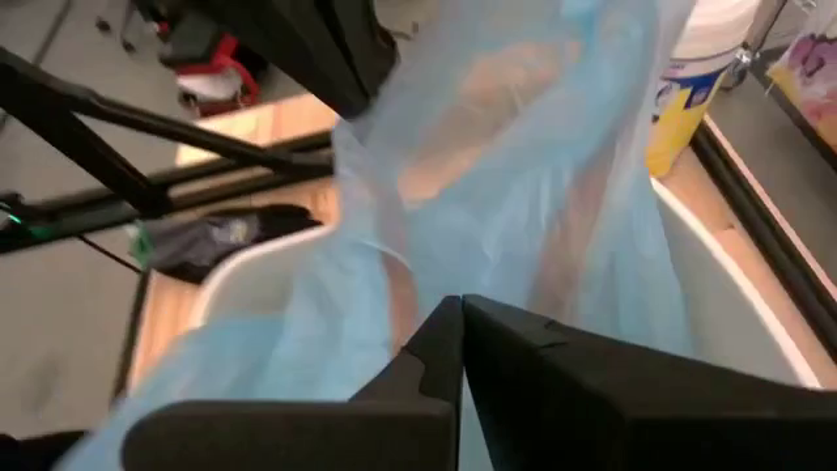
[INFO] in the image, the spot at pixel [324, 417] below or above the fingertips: below
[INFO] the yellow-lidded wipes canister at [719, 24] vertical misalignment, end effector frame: 9.9cm up
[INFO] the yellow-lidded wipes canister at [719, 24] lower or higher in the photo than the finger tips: higher
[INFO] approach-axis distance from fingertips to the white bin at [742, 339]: 3.9cm
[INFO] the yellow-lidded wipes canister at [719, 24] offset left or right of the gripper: 23.1cm right
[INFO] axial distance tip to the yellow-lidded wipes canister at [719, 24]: 28.2cm
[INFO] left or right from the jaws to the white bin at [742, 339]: right
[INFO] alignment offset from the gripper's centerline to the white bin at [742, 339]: 11.0cm right; 3.5cm down
